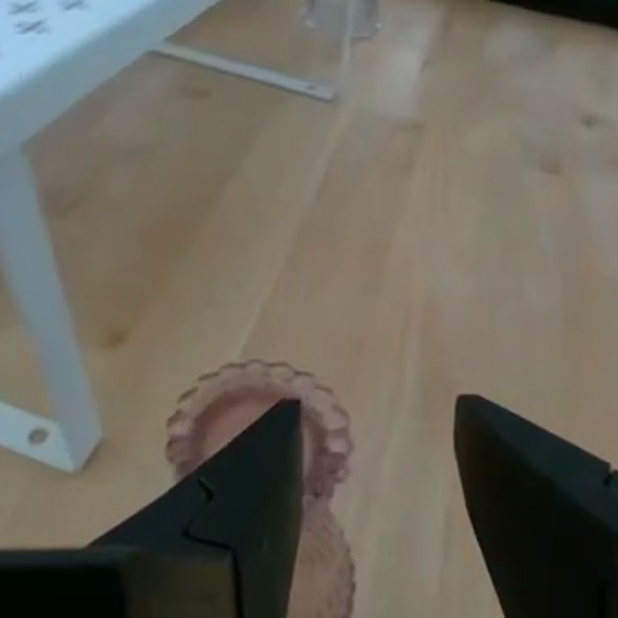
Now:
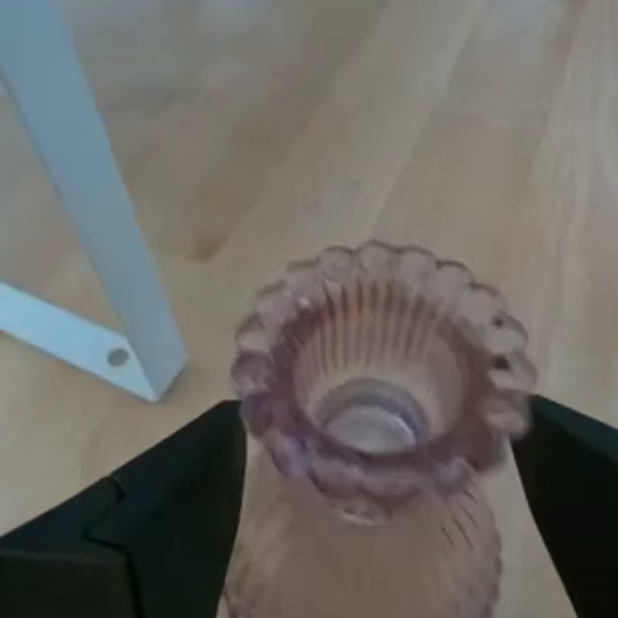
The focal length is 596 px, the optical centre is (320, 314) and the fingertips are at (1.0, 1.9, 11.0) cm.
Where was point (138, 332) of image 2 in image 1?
[63, 413]
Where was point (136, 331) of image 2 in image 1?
[62, 412]
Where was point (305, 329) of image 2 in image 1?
[211, 418]
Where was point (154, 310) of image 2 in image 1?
[78, 395]
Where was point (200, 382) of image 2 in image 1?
[113, 455]
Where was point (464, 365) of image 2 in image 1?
[312, 436]
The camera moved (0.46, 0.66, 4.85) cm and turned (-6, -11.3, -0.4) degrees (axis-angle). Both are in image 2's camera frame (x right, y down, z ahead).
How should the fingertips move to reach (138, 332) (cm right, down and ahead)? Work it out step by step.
In image 1: (63, 413)
Lens distortion: small
Without the rotation = (63, 413) rotated by (6, 11.3, 0.4) degrees = (195, 344)
Disparity in x = 195 - 138 = 57 px
Pixels from centre = 195 - 320 = -125 px
Depth = (focal length * move right - pixels from centre * move ahead) / disparity = (596 * 0.46 - (-125) * 4.85) / 57 = (274.16 - (-606.25)) / 57 = 880.41 / 57 = 15.4 cm
Right of the camera = (x - centre x) * depth / focal length = (138 - 320) * 15.4 / 596 = -4.7 cm
Down from the camera = (y - centre y) * depth / focal length = (332 - 314) * 15.4 / 596 = 0.5 cm
From the fingertips = (right, down, depth) - fingertips = (-4.7, 0.5, 15.4) - (1.0, 1.9, 11.0) = (-5.7, -1.4, 4.4) cm
Would closing now pinch that exact spot? no
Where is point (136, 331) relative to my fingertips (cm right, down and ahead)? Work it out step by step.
In image 1: (62, 412)
Lens distortion: small
Without the rotation = (62, 412) rotated by (6, 11.3, 0.4) degrees = (194, 343)
Disparity in x = 194 - 136 = 58 px
Pixels from centre = 194 - 320 = -126 px
Depth = (focal length * move right - pixels from centre * move ahead) / disparity = (596 * 0.46 - (-126) * 4.85) / 58 = (274.16 - (-611.1)) / 58 = 885.26 / 58 = 15.3 cm
Right of the camera = (x - centre x) * depth / focal length = (136 - 320) * 15.3 / 596 = -4.7 cm
Down from the camera = (y - centre y) * depth / focal length = (331 - 314) * 15.3 / 596 = 0.4 cm
From the fingertips = (right, down, depth) - fingertips = (-4.7, 0.4, 15.3) - (1.0, 1.9, 11.0) = (-5.7, -1.5, 4.3) cm
Would closing now pinch that exact spot? no
